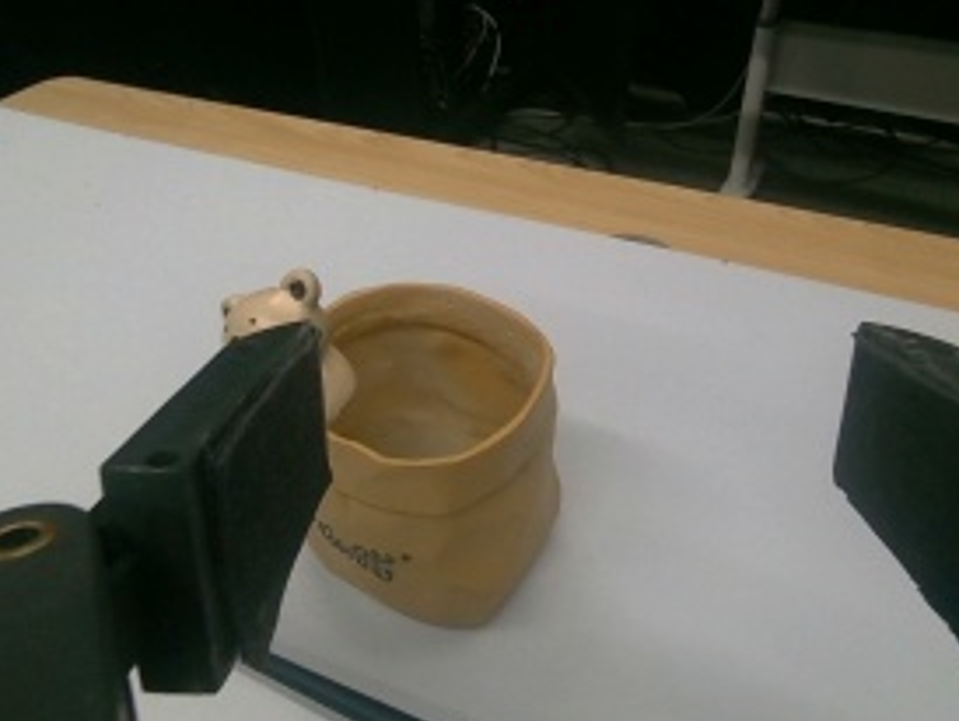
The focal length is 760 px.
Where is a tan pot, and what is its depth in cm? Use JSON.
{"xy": [439, 509], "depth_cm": 18.7}
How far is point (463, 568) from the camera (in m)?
0.205
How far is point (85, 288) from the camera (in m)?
0.371
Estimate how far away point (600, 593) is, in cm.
23.4
